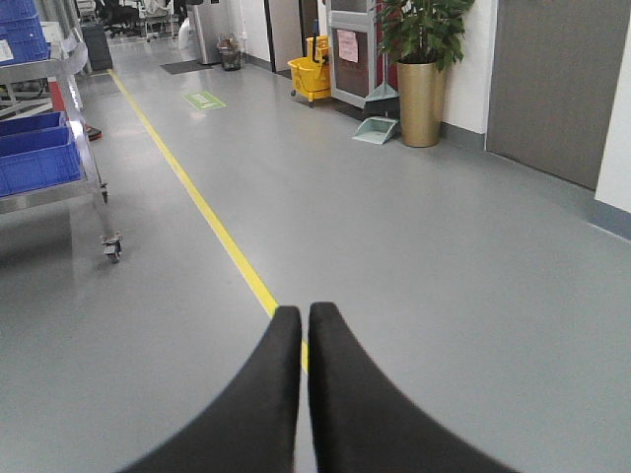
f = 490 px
the spot at pixel (209,323) range from camera (m) ... 1.73
range the spot at pixel (375,207) to the spot at pixel (66,328) (m) ... 1.45
the spot at pixel (470,358) camera range (m) ... 1.49
